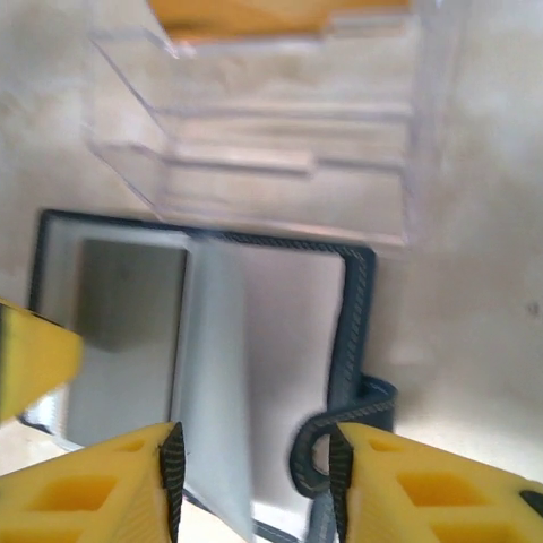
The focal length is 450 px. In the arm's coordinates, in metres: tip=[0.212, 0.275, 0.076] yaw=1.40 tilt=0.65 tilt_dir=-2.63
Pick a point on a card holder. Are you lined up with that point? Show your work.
Card holder: pixel (227, 334)
Where the gripper would land if lowered straight down: (329, 392)
Error right in the image: about -0.039 m
Error up in the image: about 0.018 m
Image right, in the arm's axes = (cos(yaw), sin(yaw)) = (cos(1.40), sin(1.40)) = (0.170, 0.985)
Image up, in the arm's axes = (-sin(yaw), cos(yaw)) = (-0.985, 0.170)
Move = error right * image right + error up * image up = -0.039 * (0.170, 0.985) + 0.018 * (-0.985, 0.170) = (-0.024, -0.035) m
New position = tip + move = (0.212, 0.275) + (-0.024, -0.035) = (0.188, 0.240) m
Length of the move = sqrt((-0.024)^2 + (-0.035)^2) = 0.042 m
Lined up (within 0.02 m)? 0.042 >= 0.02, so no
